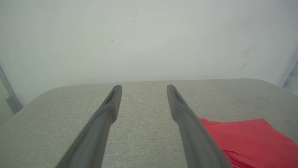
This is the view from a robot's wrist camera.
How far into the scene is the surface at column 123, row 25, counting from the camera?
0.559 metres
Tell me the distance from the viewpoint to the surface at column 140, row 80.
0.697 metres
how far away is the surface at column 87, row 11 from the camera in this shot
0.514 metres
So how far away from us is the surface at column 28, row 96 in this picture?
0.643 metres
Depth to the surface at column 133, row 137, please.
0.254 metres
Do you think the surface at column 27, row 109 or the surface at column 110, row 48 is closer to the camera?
The surface at column 27, row 109
